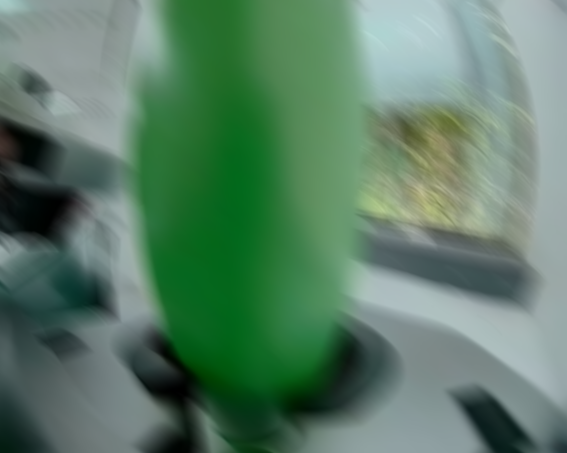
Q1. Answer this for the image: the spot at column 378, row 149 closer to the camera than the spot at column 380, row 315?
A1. No.

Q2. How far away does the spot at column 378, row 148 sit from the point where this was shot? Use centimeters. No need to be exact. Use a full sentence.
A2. The spot at column 378, row 148 has a depth from the camera of 32 cm.

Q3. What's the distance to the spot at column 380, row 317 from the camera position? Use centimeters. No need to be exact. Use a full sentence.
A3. In this image, the depth of the spot at column 380, row 317 is roughly 17 cm.

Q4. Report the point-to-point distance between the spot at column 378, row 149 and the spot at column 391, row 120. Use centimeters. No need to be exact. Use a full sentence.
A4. Taking depth into account, the spot at column 378, row 149 and the spot at column 391, row 120 are 7 cm apart.

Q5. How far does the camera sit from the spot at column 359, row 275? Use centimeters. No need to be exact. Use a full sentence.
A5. The estimated depth of the spot at column 359, row 275 from the camera is 25 cm.

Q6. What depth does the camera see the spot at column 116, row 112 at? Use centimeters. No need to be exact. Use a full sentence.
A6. The spot at column 116, row 112 lies at roughly 32 cm from the camera.

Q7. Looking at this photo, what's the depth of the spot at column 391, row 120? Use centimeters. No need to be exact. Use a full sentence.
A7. The image puts the spot at column 391, row 120 at a depth of 28 cm.

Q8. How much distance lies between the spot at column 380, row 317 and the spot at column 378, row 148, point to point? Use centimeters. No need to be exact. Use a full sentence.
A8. distance from the spot at column 380, row 317 to the spot at column 378, row 148 is roughly 31 cm

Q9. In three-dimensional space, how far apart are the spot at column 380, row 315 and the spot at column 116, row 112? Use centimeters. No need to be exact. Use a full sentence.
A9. A string stretched from the spot at column 380, row 315 to the spot at column 116, row 112 would measure 80 cm.

